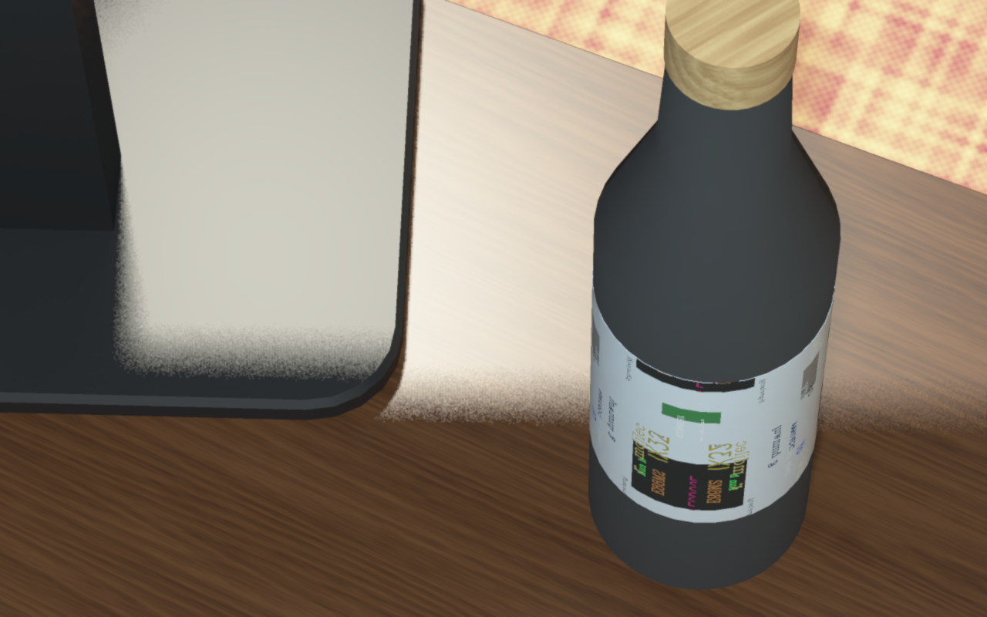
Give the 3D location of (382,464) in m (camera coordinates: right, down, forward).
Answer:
(-0.030, 0.043, 1.068)

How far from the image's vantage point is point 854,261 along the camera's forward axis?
43.27 inches

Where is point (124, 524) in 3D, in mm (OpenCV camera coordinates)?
(-101, 59, 1060)

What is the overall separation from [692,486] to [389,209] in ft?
0.49

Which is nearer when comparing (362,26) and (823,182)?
(823,182)

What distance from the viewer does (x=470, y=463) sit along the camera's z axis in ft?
3.50

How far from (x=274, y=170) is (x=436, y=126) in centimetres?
5.1

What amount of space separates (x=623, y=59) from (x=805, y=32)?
54 mm

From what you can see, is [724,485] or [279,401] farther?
[279,401]

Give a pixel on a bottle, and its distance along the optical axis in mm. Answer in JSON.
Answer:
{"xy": [711, 308], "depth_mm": 923}

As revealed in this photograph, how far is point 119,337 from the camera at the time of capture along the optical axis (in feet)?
3.54

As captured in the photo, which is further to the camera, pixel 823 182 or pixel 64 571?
pixel 64 571

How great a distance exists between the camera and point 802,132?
3.677 feet

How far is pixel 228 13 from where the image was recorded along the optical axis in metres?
1.13

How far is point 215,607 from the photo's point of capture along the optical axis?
1047 mm

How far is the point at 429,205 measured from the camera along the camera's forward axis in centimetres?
111.0

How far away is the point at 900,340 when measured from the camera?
1086mm
